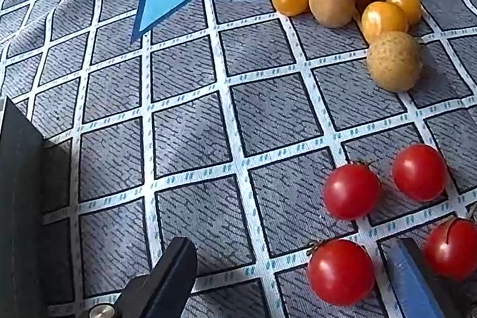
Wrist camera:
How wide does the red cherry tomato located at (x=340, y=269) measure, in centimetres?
2.1 cm
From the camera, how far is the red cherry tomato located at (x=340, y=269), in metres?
0.107 m
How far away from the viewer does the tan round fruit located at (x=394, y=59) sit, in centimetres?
14.0 cm
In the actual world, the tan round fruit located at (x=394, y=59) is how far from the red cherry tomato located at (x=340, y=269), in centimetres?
8.7 cm
